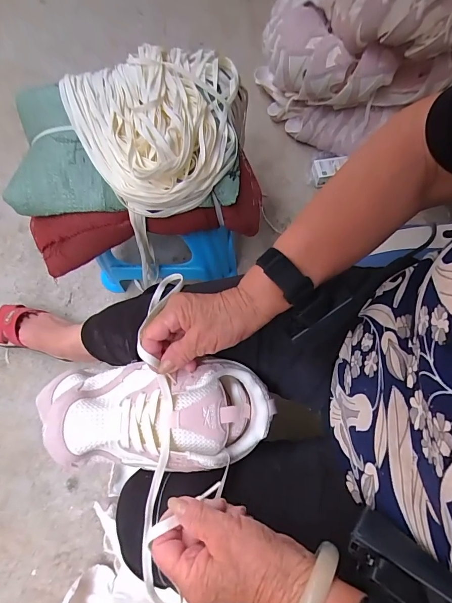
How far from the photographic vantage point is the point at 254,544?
0.790ft

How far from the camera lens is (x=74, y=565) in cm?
61.9

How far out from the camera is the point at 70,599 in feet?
1.816

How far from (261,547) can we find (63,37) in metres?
1.306

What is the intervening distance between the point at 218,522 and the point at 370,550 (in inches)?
4.24

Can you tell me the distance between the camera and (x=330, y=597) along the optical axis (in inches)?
8.65

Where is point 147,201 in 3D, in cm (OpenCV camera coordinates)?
(-11.0, -14.0, 48.1)

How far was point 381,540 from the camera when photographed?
9.78 inches

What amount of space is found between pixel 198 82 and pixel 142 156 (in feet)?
0.494

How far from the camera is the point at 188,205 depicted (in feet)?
1.655

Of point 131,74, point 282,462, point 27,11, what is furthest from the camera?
point 27,11

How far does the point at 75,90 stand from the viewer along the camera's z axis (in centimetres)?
52.1

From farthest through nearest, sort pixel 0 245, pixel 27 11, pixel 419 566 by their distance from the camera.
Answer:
pixel 27 11
pixel 0 245
pixel 419 566

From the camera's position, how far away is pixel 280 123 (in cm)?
96.8

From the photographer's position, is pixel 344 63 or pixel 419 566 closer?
pixel 419 566

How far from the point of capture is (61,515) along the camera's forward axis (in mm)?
649

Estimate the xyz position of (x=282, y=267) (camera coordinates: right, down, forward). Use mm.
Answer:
(48, -29, 294)

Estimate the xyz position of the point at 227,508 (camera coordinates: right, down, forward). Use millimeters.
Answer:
(1, 172, 287)

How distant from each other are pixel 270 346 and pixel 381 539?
0.612ft

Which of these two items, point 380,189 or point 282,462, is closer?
point 380,189

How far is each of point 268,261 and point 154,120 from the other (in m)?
0.298

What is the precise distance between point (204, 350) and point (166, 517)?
0.452 ft

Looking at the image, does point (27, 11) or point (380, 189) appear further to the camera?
point (27, 11)
